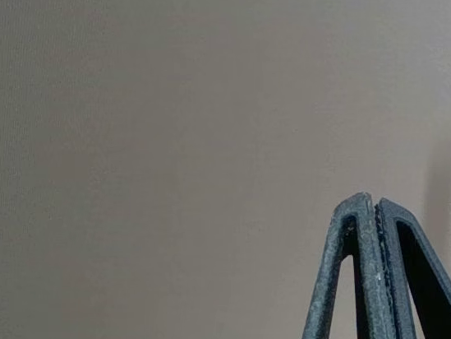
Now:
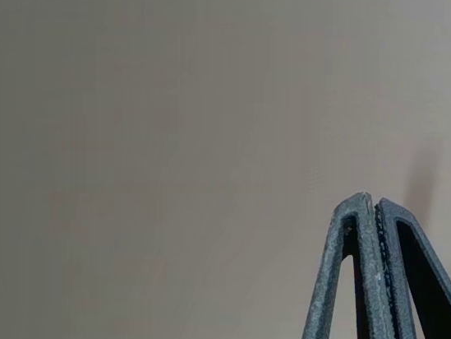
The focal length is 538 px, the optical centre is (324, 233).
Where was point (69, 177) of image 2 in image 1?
[88, 212]
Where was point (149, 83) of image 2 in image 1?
[153, 113]
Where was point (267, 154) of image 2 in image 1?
[280, 165]
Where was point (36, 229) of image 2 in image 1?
[65, 264]
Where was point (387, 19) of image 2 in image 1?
[388, 15]
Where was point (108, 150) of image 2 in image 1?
[122, 182]
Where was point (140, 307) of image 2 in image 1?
[176, 322]
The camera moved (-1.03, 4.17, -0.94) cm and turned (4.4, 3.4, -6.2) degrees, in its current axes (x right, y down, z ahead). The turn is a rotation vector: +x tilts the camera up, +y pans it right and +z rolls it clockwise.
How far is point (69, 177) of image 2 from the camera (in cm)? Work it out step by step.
In image 1: (88, 212)
Lens distortion: small
Without the rotation = (88, 212) rotated by (-4.4, -3.4, 6.2) degrees = (51, 225)
Shift in y = 225 - 177 = 48 px
Pixels from centre = 225 - 233 = -8 px
Depth = (focal length · move down - pixels from centre · move ahead) / shift = (538 · 4.17 - (-8) · (-0.94)) / 48 = (2243.46 - 7.52) / 48 = 2235.94 / 48 = 46.6 cm
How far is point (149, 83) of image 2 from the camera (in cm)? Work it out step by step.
In image 1: (153, 113)
Lens distortion: small
Without the rotation = (153, 113) rotated by (-4.4, -3.4, 6.2) degrees = (132, 134)
Shift in y = 134 - 83 = 51 px
Pixels from centre = 134 - 233 = -99 px
Depth = (focal length · move down - pixels from centre · move ahead) / shift = (538 · 4.17 - (-99) · (-0.94)) / 51 = (2243.46 - 93.06) / 51 = 2150.4 / 51 = 42.2 cm
